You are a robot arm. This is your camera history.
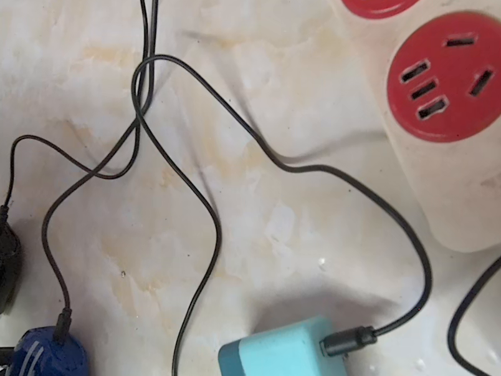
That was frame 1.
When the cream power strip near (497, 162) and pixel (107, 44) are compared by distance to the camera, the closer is the cream power strip near (497, 162).
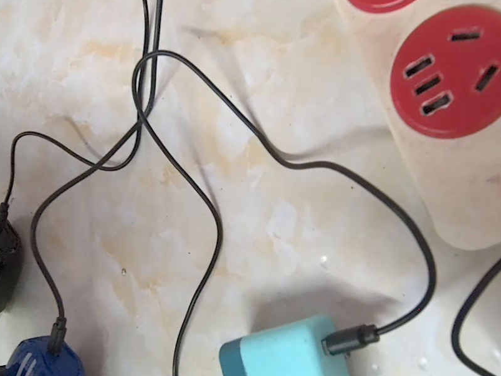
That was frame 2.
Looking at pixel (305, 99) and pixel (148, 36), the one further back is pixel (148, 36).
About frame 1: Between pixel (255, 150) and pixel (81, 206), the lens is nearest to pixel (255, 150).
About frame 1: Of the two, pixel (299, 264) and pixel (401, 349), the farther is pixel (299, 264).
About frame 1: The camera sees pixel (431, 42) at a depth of 14 centimeters.
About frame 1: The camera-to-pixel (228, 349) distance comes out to 17 centimeters.
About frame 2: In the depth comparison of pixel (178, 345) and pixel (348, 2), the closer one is pixel (348, 2).
